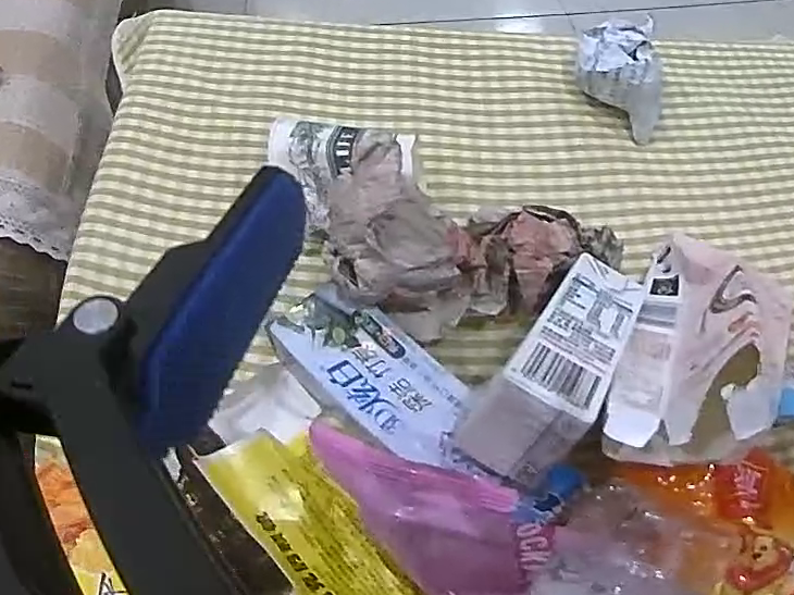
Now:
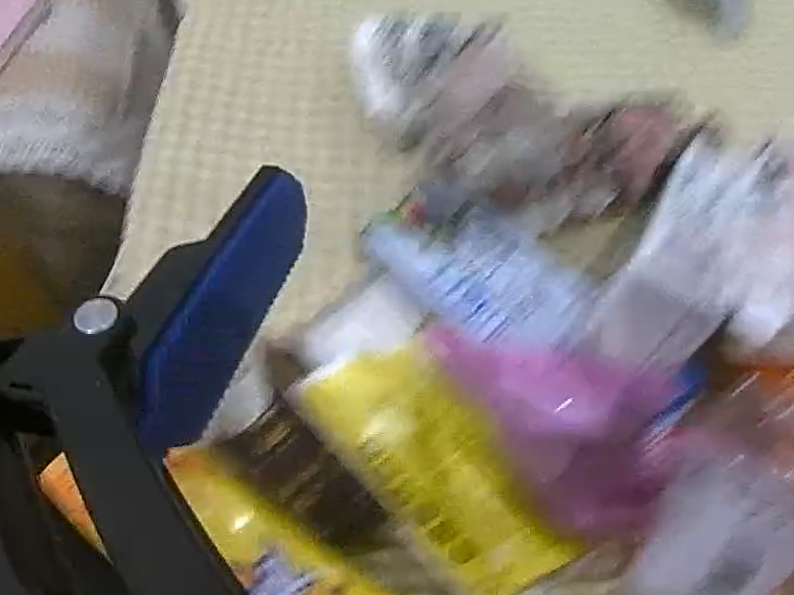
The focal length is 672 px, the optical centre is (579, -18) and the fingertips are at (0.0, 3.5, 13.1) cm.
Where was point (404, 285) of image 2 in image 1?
[304, 377]
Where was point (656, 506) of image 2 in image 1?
out of view
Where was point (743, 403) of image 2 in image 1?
[612, 503]
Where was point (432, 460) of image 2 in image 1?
[322, 536]
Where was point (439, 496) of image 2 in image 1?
[328, 568]
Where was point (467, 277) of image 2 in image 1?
[360, 374]
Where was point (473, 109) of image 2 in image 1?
[368, 218]
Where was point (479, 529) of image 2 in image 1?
out of view
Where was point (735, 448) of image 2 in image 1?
[604, 545]
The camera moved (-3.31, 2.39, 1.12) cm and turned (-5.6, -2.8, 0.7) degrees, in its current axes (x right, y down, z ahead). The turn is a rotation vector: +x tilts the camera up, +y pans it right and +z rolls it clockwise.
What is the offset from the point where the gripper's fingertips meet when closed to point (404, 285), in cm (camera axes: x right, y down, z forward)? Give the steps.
In image 1: (304, 377)
Lens distortion: too large to triangulate
Estimated depth ~ 24.1 cm
Right of the camera ~ -7.0 cm
Down from the camera ~ 12.0 cm
Offset = (right, down, depth) - fingertips = (-7.0, 12.0, 24.1) - (0.0, 3.5, 13.1) = (-7.0, 8.5, 11.0) cm
Between the fingers? no
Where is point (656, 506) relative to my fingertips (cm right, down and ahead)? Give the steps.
In image 1: out of view, so can't triangulate
Estimated depth ~ 16.2 cm
Right of the camera ~ 2.4 cm
Down from the camera ~ 16.4 cm
Offset = (right, down, depth) - fingertips = (2.4, 16.4, 16.2) - (0.0, 3.5, 13.1) = (2.4, 12.9, 3.1) cm
Between the fingers? no
